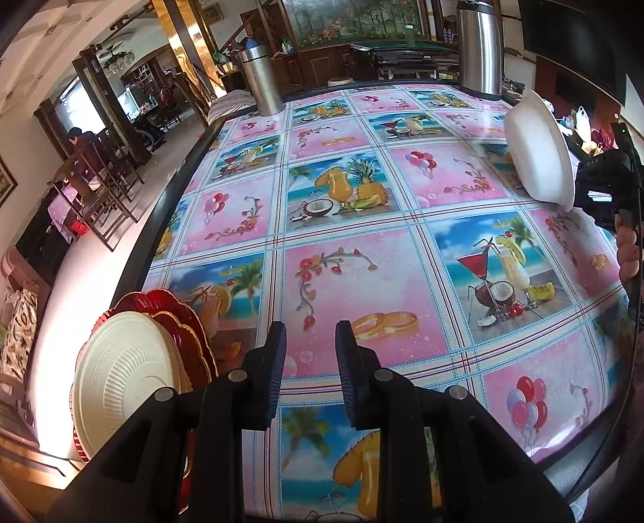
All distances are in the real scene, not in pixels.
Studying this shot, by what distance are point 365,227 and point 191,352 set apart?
190 mm

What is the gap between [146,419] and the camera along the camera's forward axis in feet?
0.174

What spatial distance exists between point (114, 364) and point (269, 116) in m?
0.582

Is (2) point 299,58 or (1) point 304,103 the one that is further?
(2) point 299,58

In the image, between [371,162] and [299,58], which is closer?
[371,162]

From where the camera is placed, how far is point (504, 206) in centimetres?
20.9

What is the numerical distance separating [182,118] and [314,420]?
6.172m

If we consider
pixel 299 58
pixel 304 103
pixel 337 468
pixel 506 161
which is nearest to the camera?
pixel 337 468

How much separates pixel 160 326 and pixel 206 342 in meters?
0.040

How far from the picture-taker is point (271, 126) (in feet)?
1.532

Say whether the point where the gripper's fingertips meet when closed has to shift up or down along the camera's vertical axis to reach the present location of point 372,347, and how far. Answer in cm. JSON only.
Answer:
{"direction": "down", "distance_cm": 2.5}

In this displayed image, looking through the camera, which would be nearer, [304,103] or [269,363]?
[269,363]

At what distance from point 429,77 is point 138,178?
139.97 inches

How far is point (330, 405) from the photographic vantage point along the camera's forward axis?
148 mm

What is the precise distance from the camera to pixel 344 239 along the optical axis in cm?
23.4

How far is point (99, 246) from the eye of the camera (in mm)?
2028

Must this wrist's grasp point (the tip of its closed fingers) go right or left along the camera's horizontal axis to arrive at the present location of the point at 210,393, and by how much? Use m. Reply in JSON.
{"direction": "left", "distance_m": 0.031}

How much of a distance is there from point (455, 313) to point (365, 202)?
14.9 centimetres

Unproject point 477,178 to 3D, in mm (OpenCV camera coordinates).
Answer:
(208, -105, 242)

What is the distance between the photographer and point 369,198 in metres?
0.261

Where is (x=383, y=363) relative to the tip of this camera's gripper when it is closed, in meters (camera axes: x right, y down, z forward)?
(0.051, 0.034, 0.026)

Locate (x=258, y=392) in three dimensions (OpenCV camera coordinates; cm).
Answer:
(-1.7, 4.2, 7.3)

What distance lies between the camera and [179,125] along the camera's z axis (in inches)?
164.13

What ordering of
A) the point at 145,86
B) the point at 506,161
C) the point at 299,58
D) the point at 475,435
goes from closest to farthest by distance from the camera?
the point at 475,435 < the point at 506,161 < the point at 299,58 < the point at 145,86

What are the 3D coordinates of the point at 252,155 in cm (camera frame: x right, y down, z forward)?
(-9.9, -18.8, 39.5)

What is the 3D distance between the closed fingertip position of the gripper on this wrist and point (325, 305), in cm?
6.8

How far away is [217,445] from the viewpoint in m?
0.047
